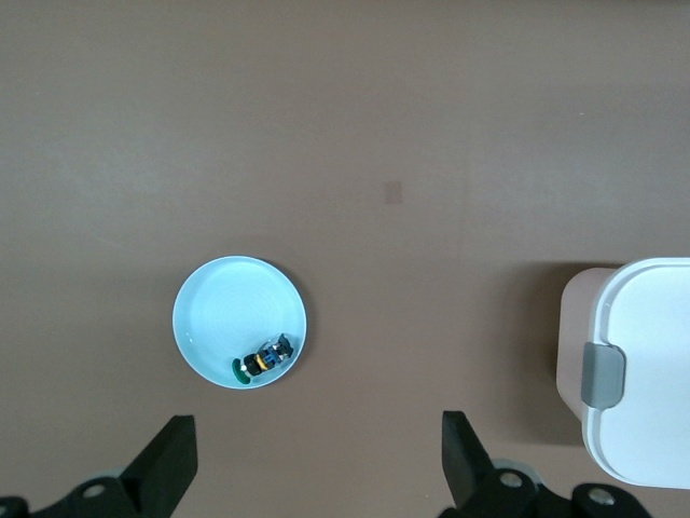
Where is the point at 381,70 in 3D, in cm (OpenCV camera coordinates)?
(4.3, -25.3, 54.7)

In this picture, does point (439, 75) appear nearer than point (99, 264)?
Yes

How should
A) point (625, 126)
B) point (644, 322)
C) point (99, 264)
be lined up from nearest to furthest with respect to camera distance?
point (644, 322), point (625, 126), point (99, 264)

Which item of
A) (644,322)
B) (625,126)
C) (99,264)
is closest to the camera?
(644,322)

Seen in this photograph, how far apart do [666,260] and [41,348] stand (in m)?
0.795

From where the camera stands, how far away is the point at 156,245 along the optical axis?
58.3cm

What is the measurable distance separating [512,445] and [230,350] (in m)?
0.419

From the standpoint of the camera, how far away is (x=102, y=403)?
60.8 cm

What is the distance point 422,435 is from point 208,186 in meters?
0.457

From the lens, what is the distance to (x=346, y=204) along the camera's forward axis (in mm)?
565

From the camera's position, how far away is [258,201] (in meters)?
0.570

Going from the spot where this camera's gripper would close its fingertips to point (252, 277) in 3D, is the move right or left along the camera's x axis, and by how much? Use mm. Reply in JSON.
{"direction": "left", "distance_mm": 121}

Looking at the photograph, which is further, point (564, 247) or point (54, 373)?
point (54, 373)

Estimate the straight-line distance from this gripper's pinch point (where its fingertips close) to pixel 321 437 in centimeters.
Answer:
47.1

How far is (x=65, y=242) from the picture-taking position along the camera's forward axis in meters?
0.589

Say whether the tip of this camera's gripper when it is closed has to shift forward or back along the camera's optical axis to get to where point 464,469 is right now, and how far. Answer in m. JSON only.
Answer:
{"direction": "back", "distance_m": 0.044}

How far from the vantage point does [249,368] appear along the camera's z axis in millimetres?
557

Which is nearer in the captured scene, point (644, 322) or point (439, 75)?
point (644, 322)

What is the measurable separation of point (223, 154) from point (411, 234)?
0.907 feet

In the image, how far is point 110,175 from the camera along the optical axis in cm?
57.7

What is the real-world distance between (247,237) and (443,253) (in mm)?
268

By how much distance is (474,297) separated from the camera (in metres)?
0.568

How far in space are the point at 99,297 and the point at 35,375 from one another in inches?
6.17

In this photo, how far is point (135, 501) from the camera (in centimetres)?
10.7

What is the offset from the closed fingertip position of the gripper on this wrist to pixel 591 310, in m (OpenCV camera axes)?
(0.261, -0.014, 0.263)

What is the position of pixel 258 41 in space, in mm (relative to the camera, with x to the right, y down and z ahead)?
(-120, -294, 551)

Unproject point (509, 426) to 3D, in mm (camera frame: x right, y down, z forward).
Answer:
(225, 228, 581)
